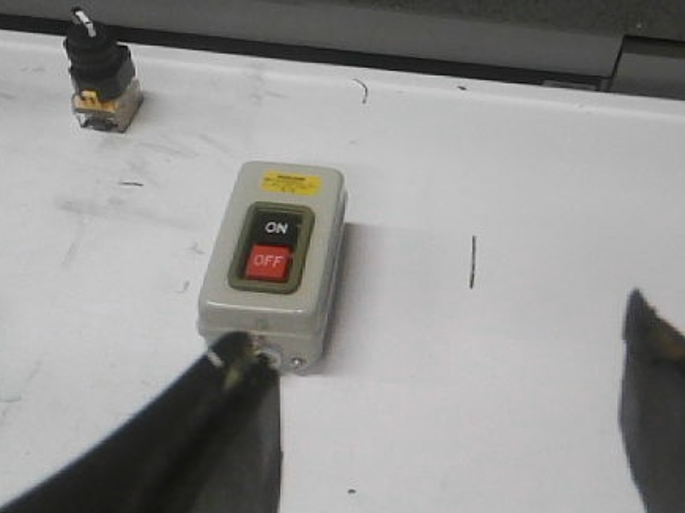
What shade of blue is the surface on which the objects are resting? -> The surface is not blue; it is white.
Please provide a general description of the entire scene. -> A grey switch box with a black ON button and a red OFF button rests on a white, slightly marked surface. A black rotary-style switch stands behind it near the upper left corner. Two dark gripper fingers reach in from the lower edges of the view.
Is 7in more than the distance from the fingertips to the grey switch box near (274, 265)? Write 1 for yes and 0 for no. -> 0
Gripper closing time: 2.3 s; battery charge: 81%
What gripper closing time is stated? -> The stated gripper closing time is 2.3 s.
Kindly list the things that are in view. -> The view contains a grey switch box, a black rotary-style switch, two dark gripper fingers and a white surface with dark marks.
